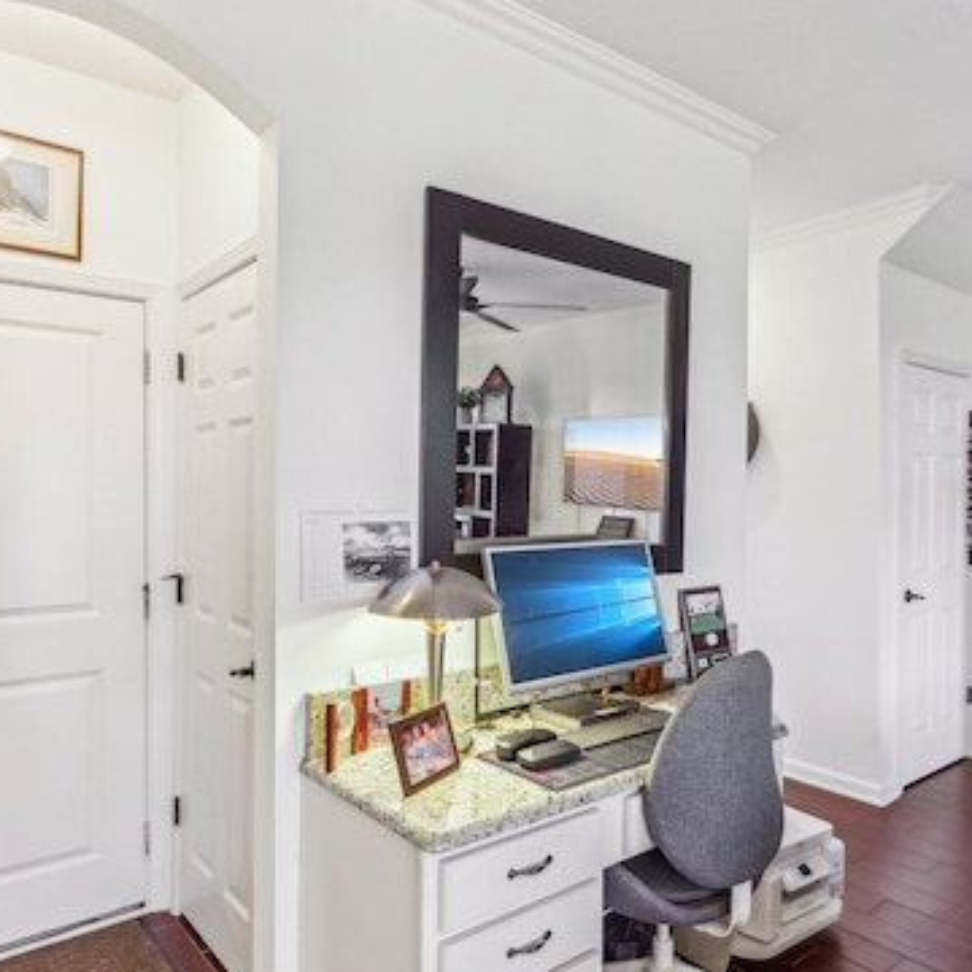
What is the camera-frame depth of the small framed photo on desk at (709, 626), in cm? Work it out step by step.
Edge pixels: (683, 589), (695, 678)
Physical size across the line of sight ≈ 27.8 cm
Size in pixels = √((695 − 683)² + (678 − 589)²) = 90 px
Focal length ≈ 820 px
Depth = focal length × physical size ÷ size in pixels = 820 × 27.8 ÷ 90 = 253.3 cm
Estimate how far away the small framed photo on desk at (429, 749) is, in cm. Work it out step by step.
Edge pixels: (412, 713), (431, 785)
Physical size across the line of sight ≈ 15.4 cm
Size in pixels = √((431 − 412)² + (785 − 713)²) = 74 px
Depth = focal length × physical size ÷ size in pixels = 820 × 15.4 ÷ 74 = 170.6 cm
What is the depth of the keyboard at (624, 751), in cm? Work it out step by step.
Edge pixels: (579, 761), (658, 740)
Physical size across the line of sight ≈ 18.8 cm
Size in pixels = √((658 − 579)² + (761 − 740)²) = 82 px
Depth = focal length × physical size ÷ size in pixels = 820 × 18.8 ÷ 82 = 188.0 cm
